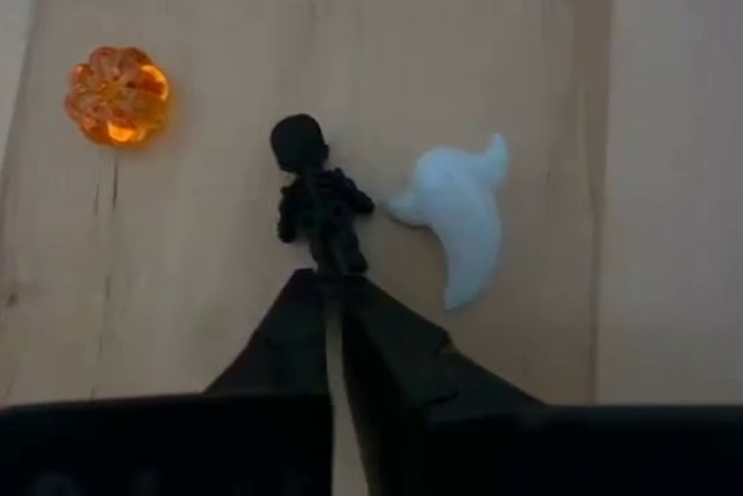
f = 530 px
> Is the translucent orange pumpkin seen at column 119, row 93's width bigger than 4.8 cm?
no
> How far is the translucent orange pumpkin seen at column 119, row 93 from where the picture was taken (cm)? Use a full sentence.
From the viewpoint of this photo, the translucent orange pumpkin seen at column 119, row 93 is 11.8 cm away.
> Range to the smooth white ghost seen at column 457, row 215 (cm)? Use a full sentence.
The smooth white ghost seen at column 457, row 215 lies at roughly 10.9 cm from the camera.
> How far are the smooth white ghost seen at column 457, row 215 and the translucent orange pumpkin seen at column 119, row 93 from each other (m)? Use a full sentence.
The Euclidean distance from the smooth white ghost seen at column 457, row 215 to the translucent orange pumpkin seen at column 119, row 93 measures 0.078 m.
